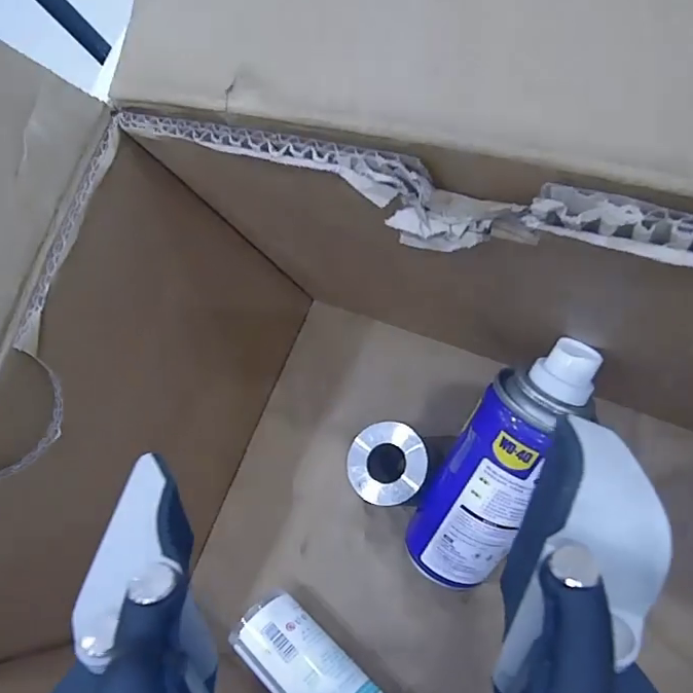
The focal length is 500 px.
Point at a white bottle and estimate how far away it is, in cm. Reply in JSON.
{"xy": [320, 684], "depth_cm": 23.2}
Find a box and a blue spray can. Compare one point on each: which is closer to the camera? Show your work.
Box: at (556, 14), depth ≈ 11.3 cm
Blue spray can: at (484, 488), depth ≈ 19.8 cm
Compare the depths: 11.3 < 19.8
Closer: box
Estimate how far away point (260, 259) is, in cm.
26.4
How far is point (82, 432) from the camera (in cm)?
21.5
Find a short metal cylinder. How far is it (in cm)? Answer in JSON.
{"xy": [387, 463], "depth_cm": 25.6}
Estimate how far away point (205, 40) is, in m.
0.155
